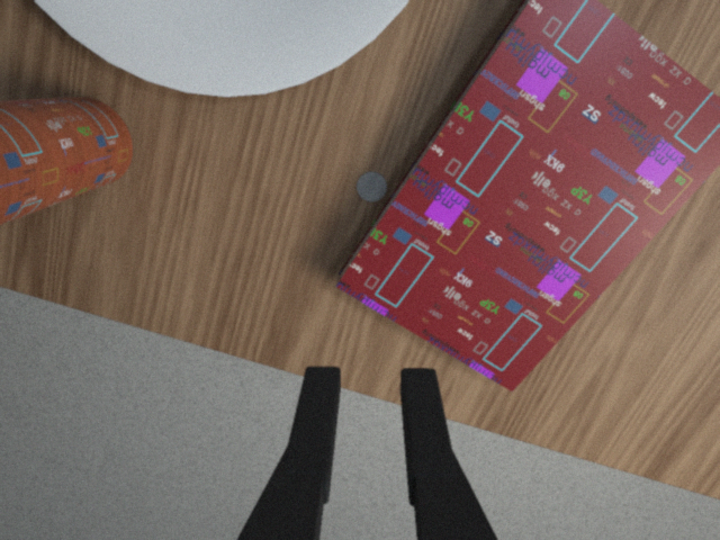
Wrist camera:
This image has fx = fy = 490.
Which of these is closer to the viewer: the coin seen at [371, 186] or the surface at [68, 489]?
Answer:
The coin seen at [371, 186].
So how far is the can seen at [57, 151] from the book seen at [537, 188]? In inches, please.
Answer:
9.9 inches or so.
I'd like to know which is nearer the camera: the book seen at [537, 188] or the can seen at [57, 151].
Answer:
That's the can.
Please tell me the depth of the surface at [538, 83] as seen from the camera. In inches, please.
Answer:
Depth: 10.4 inches.
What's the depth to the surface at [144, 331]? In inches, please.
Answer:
49.6 inches, roughly.
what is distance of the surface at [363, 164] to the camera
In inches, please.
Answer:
12.0 inches from the camera.
